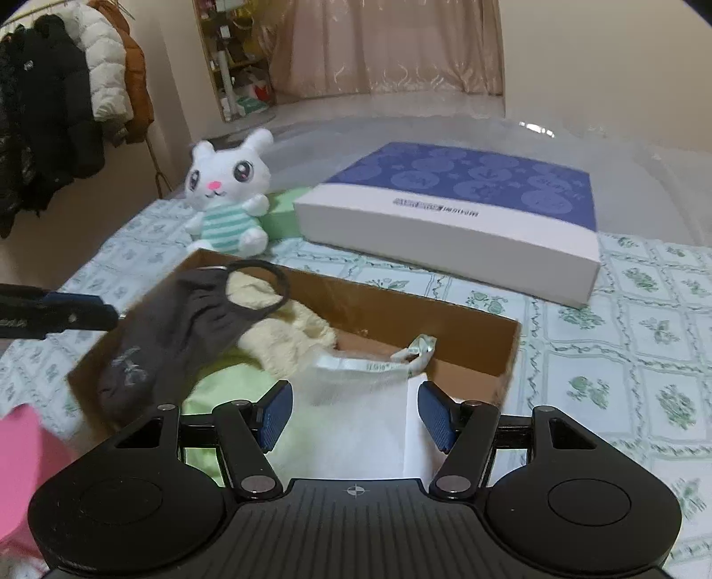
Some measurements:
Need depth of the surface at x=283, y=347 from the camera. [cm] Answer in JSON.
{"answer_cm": 22.6}
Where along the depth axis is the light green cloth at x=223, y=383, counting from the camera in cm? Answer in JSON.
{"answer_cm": 20.3}
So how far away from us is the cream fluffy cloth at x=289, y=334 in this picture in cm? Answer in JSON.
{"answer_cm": 24.1}
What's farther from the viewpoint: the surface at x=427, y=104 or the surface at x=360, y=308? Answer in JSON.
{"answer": "surface at x=427, y=104"}
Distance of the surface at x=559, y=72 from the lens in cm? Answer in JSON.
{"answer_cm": 68.9}
